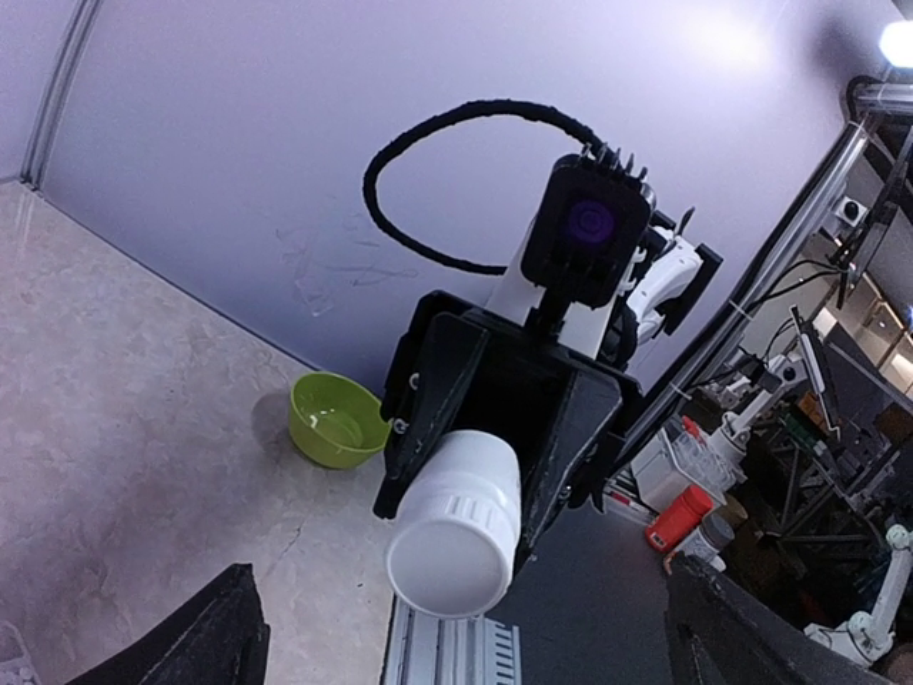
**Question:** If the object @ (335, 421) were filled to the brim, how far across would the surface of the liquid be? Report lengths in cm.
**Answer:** 9.5

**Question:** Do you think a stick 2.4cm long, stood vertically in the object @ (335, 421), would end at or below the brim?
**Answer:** yes

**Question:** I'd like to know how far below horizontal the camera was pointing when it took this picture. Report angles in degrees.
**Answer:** 22

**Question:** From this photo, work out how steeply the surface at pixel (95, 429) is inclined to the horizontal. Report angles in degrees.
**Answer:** 0

